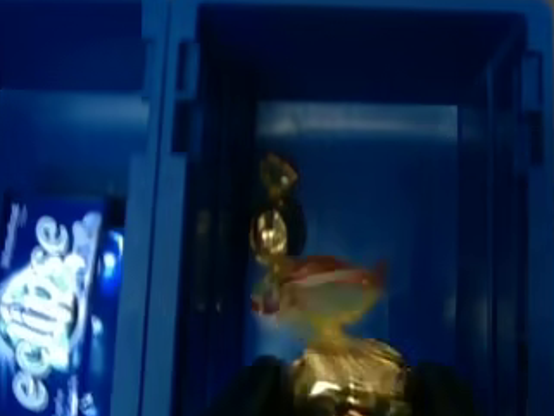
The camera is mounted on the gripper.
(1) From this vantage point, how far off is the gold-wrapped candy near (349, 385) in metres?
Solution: The depth is 0.084 m.
